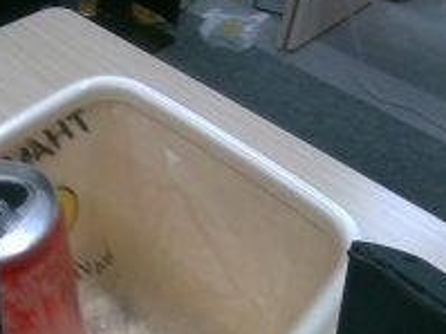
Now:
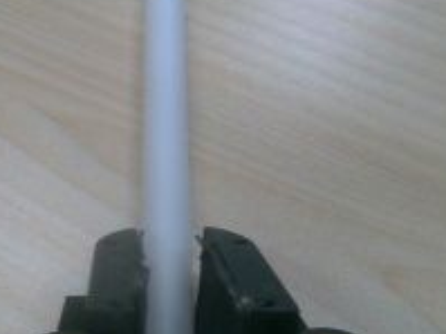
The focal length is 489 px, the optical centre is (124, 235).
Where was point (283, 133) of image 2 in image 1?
out of view
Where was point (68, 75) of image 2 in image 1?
out of view
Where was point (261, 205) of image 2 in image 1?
out of view
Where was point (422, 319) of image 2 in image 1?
out of view
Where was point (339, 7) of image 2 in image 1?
out of view
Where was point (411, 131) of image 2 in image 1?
out of view
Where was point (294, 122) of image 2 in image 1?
out of view
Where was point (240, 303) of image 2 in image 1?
on the gripper
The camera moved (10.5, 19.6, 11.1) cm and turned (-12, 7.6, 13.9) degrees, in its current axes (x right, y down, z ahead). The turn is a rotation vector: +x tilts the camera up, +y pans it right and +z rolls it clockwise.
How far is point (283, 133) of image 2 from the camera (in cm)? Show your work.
Same point in image 1: out of view, so can't triangulate
Estimated depth ≈ 13.5 cm
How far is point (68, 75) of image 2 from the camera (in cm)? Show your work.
Same point in image 1: out of view, so can't triangulate
Estimated depth ≈ 14.4 cm
